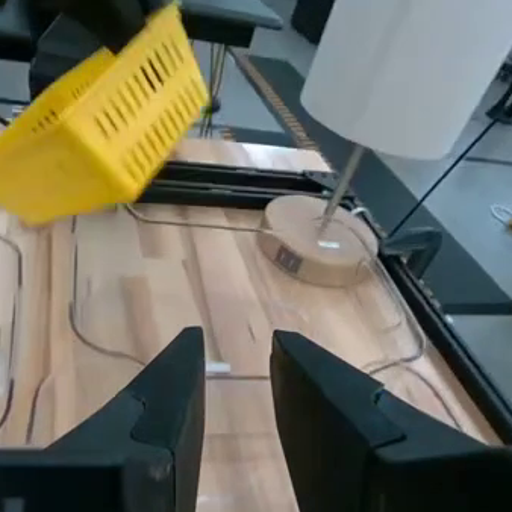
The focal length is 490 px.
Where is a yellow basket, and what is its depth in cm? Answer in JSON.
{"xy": [73, 161], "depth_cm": 24.4}
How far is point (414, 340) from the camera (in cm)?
51.4
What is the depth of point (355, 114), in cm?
43.4
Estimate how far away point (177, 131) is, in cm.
27.4
